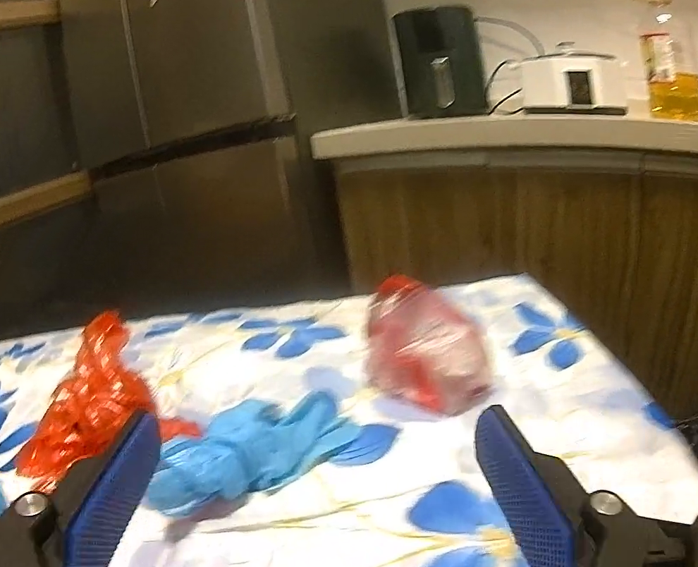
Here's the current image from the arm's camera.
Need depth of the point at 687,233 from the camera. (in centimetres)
~59.8 cm.
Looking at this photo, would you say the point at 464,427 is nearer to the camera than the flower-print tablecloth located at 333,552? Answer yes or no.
No.
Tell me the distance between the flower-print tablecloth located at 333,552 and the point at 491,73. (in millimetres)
~1233 mm.
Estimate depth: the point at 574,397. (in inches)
~10.1 in.
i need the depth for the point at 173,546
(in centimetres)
~16.8 cm.
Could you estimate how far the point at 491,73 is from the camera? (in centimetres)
~108.4 cm.
